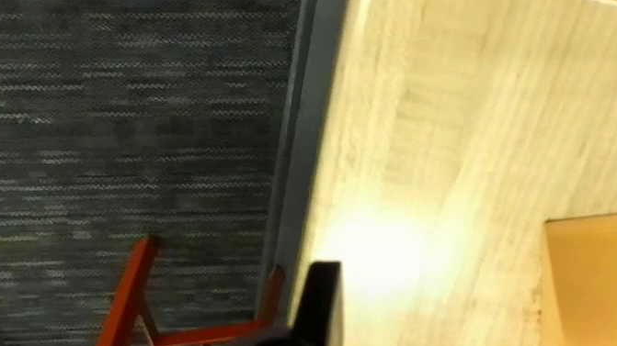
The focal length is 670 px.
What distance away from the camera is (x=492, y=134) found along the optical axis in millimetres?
262

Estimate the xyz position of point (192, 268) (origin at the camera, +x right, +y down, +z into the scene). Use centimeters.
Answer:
(-24.8, 21.0, 151.3)

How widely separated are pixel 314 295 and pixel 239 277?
4.648 ft

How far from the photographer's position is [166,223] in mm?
1455

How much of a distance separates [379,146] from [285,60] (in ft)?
3.386

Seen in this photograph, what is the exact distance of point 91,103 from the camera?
127.6cm

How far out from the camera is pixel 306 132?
1347mm

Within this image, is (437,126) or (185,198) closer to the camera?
(437,126)

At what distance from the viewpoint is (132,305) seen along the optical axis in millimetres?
1291

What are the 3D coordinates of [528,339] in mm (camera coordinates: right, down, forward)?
(104, 79, 307)

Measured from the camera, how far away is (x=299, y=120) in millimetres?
1332

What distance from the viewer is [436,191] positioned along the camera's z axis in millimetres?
275

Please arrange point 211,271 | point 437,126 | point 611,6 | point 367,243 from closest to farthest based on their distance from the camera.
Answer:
point 611,6 < point 437,126 < point 367,243 < point 211,271

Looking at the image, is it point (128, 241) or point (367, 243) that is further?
point (128, 241)

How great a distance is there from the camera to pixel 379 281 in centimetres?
29.7

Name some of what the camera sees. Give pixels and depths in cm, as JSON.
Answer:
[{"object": "triangular block", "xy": [602, 304], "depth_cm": 26.1}, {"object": "table", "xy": [516, 110], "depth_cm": 25.6}]

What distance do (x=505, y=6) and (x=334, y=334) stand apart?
157mm

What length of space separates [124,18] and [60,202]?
1.273 ft
